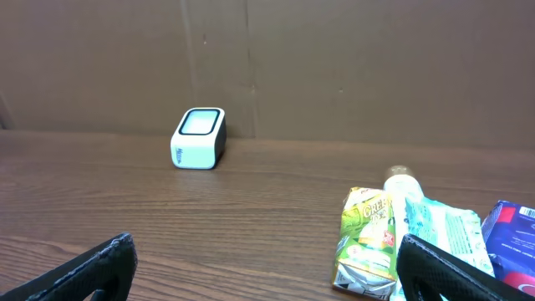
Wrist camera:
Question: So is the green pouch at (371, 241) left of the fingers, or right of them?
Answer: right

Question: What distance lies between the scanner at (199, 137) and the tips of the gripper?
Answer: about 44 centimetres

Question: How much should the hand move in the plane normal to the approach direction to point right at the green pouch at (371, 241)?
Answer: 11 centimetres to the right and 13 centimetres down

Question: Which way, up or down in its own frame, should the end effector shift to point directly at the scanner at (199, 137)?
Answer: down

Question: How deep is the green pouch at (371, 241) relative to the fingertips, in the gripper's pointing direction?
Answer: about 14 centimetres

